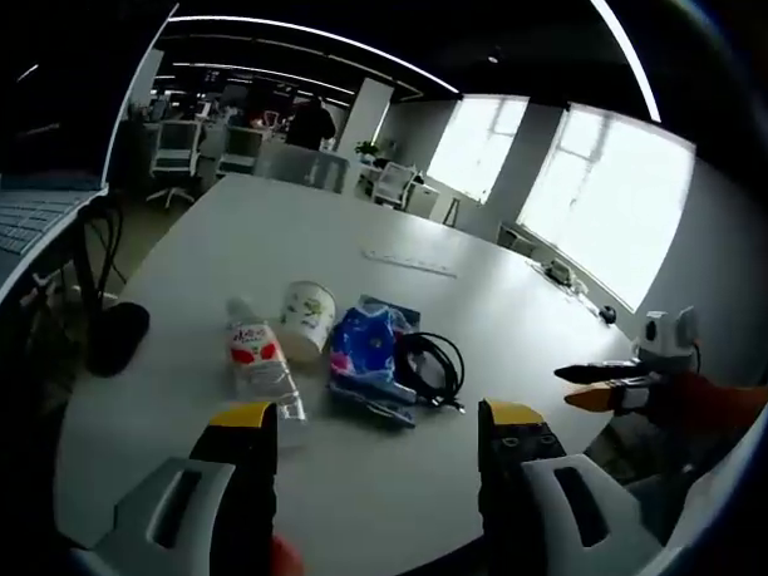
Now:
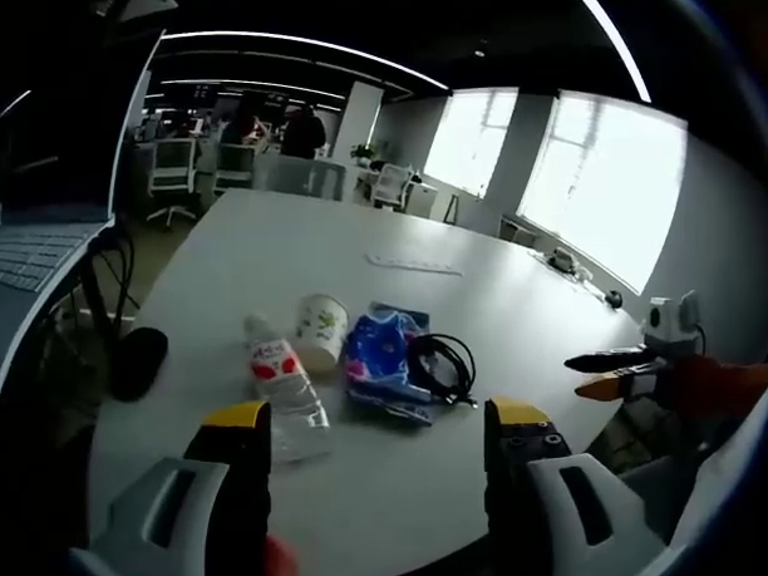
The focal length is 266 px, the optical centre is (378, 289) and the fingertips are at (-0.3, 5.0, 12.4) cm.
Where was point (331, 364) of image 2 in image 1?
[314, 354]
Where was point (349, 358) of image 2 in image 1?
[333, 350]
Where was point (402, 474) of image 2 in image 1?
[381, 476]
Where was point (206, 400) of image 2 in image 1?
[182, 382]
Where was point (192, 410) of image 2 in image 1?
[167, 391]
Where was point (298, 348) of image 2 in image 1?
[280, 334]
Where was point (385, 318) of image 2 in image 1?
[375, 312]
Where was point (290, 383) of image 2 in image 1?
[268, 370]
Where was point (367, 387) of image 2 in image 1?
[349, 381]
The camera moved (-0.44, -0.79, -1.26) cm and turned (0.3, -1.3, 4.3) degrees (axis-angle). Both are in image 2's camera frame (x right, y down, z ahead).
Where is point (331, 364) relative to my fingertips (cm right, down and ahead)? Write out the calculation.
Match in image 1: (314, 354)
Lens distortion: small
Corrected for the turn = (314, 354) rotated by (-0.3, 1.3, -4.3) degrees = (325, 360)
Shift in x = 325 − 331 = -6 px, too small to triangulate
Depth by eye ≈ 28.4 cm
Right of the camera ≈ -5.1 cm
Down from the camera ≈ 8.4 cm
Offset = (right, down, depth) − fingertips = (-5.1, 8.4, 28.4) − (-0.3, 5.0, 12.4) = (-4.8, 3.4, 16.0) cm
Would closing now pinch that exact spot? no
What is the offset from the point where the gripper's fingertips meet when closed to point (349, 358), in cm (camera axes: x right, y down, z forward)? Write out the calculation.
Match in image 1: (333, 350)
Lens distortion: small
Corrected for the turn = (333, 350) rotated by (-0.3, 1.3, -4.3) degrees = (344, 354)
Shift in x = 344 − 349 = -5 px, too small to triangulate
Depth by eye ≈ 31.2 cm
Right of the camera ≈ -3.5 cm
Down from the camera ≈ 8.3 cm
Offset = (right, down, depth) − fingertips = (-3.5, 8.3, 31.2) − (-0.3, 5.0, 12.4) = (-3.2, 3.3, 18.8) cm
Would closing now pinch that exact spot? no
